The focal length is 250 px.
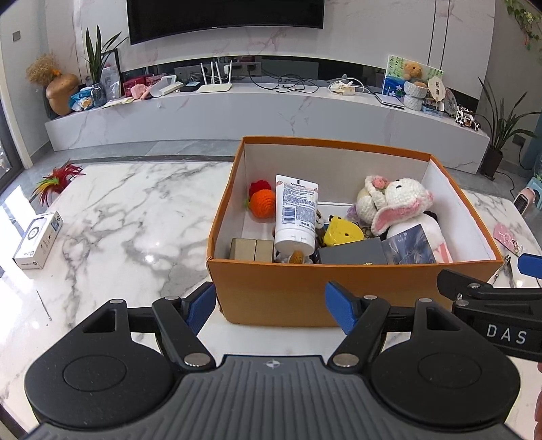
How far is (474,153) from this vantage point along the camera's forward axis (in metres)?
1.23

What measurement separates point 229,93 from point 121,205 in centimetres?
108.5

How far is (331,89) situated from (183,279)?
1.39 metres

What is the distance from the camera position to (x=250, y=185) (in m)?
0.38

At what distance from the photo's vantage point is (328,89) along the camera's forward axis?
1.32 meters

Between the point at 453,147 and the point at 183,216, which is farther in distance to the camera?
the point at 453,147

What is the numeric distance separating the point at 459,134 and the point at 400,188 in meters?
1.44

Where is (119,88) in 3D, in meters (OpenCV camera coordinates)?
(-1.099, -0.996, 1.380)

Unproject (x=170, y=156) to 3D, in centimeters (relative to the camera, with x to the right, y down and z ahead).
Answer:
(-58.4, -40.2, 133.5)

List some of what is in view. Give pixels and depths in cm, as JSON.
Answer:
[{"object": "yellow toy", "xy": [342, 232], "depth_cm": 31.1}, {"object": "orange crocheted ball", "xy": [263, 203], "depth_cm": 35.5}, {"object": "white lotion tube", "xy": [295, 215], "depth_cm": 27.3}, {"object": "dark box", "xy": [352, 255], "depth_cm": 26.3}, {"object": "orange cardboard box", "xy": [281, 291], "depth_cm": 20.6}]

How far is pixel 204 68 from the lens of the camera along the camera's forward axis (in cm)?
130.8

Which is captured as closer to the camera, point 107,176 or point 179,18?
point 107,176

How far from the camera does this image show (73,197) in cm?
43.2

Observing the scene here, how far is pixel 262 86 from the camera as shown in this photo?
130.9 cm

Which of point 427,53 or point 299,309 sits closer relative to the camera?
point 299,309

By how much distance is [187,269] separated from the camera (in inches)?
12.49

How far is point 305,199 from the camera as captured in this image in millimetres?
300

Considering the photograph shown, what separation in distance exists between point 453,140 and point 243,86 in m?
1.34
